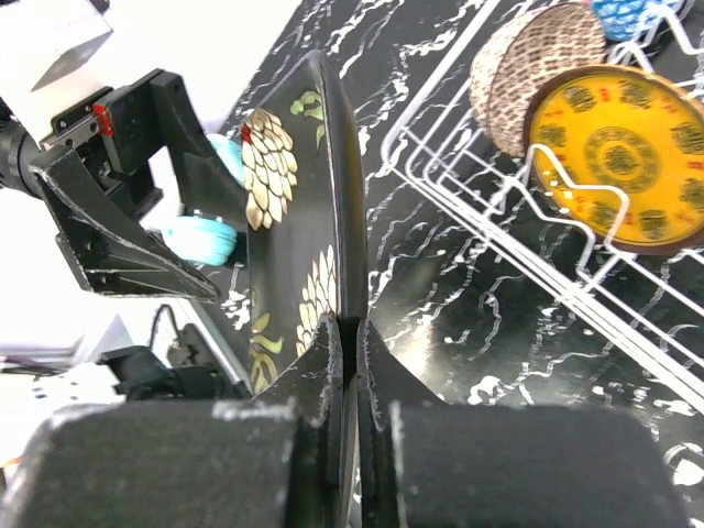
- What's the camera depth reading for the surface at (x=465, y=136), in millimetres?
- 454 millimetres
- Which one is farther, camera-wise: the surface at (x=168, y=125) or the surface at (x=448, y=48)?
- The surface at (x=448, y=48)
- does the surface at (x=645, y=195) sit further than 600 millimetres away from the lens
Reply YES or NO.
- NO
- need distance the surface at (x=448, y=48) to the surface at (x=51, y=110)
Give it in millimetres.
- 399 millimetres
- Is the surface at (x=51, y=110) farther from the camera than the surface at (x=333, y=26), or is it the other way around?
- The surface at (x=333, y=26)
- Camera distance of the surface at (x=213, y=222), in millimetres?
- 562 millimetres
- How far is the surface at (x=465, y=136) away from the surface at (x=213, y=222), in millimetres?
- 330 millimetres
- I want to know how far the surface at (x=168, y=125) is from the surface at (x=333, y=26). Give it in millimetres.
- 371 millimetres
